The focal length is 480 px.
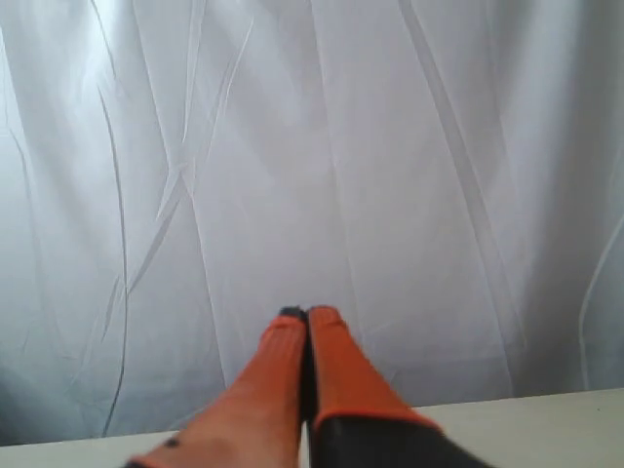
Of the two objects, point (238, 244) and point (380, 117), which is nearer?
point (380, 117)

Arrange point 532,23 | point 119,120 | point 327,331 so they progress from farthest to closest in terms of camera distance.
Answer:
point 119,120 → point 532,23 → point 327,331

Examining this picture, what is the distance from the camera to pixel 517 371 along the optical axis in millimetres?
777

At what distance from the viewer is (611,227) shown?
74.1 cm

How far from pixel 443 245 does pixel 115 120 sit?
57.3 centimetres

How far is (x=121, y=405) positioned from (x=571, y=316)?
765 millimetres

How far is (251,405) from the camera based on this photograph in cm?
7.4

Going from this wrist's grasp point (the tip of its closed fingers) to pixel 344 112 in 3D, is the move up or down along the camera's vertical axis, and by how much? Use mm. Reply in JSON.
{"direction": "up", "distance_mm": 191}

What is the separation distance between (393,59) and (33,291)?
72.4 cm

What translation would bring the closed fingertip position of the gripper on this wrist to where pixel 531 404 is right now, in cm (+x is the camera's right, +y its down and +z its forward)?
(29.9, 22.5, 53.4)

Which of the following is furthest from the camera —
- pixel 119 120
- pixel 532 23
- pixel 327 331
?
pixel 119 120

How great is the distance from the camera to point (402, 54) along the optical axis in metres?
0.74

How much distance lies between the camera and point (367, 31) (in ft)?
2.42

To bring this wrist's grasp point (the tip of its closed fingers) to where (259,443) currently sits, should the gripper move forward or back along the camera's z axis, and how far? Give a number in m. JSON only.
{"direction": "back", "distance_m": 0.057}

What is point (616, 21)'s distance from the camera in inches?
27.62

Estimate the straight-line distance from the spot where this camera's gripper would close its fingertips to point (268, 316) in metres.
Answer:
0.70

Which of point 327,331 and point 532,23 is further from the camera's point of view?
point 532,23

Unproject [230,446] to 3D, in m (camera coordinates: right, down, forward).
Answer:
(-0.010, 0.030, 0.062)

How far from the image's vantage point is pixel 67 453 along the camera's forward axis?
681mm

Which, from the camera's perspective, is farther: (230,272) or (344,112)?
(230,272)

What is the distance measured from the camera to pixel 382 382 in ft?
0.27

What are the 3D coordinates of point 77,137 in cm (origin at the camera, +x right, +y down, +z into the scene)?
(-39.1, -12.7, 81.4)

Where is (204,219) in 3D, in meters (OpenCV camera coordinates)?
(-0.178, 0.011, 0.804)

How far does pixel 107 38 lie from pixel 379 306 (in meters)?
0.62

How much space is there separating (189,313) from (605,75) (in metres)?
0.75

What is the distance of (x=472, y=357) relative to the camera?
77.9 centimetres

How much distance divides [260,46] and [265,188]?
8.82 inches
